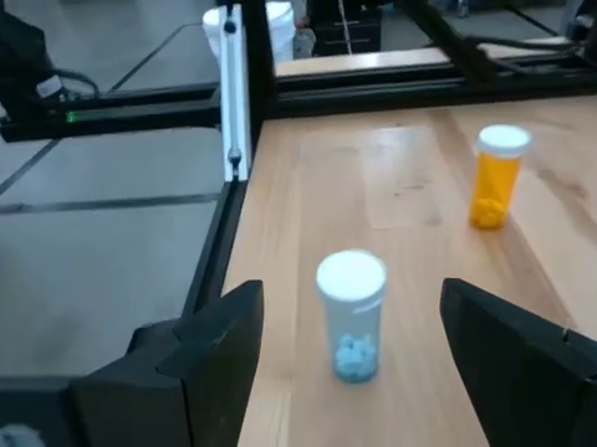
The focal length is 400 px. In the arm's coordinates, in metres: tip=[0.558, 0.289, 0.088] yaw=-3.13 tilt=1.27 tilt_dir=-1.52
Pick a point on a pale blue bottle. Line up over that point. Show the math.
Pale blue bottle: pixel (350, 314)
Spot straight below the gripper: (366, 442)
Offset right in the image ≈ -0.002 m
Offset up in the image ≈ 0.025 m
Image right, in the arm's axes = (cos(yaw), sin(yaw)) = (cos(-3.13), sin(-3.13)) = (-1.000, -0.012)
Image up, in the arm's axes = (-sin(yaw), cos(yaw)) = (0.012, -1.000)
Move = offset right × image right + offset up × image up = -0.002 × (-1.000, -0.012) + 0.025 × (0.012, -1.000) = (0.002, -0.025) m
New position = tip + move = (0.558, 0.289) + (0.002, -0.025) = (0.560, 0.264) m
Distance to move = √(0.002² + (-0.025)²) = 0.025 m
Lined up before the move (within 0.02 m)? 0.025 ≥ 0.02, so no
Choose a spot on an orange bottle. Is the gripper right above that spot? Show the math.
Orange bottle: pixel (498, 174)
Spot straight below the gripper: (366, 442)
Offset right in the image ≈ 0.089 m
Offset up in the image ≈ 0.123 m
Image right, in the arm's axes = (cos(yaw), sin(yaw)) = (cos(-3.13), sin(-3.13)) = (-1.000, -0.012)
Image up, in the arm's axes = (-sin(yaw), cos(yaw)) = (0.012, -1.000)
Move = offset right × image right + offset up × image up = 0.089 × (-1.000, -0.012) + 0.123 × (0.012, -1.000) = (-0.088, -0.124) m
New position = tip + move = (0.558, 0.289) + (-0.088, -0.124) = (0.470, 0.165) m
Distance to move = √((-0.088)² + (-0.124)²) = 0.152 m
Lined up (within 0.02 m)? 0.152 ≥ 0.02, so no
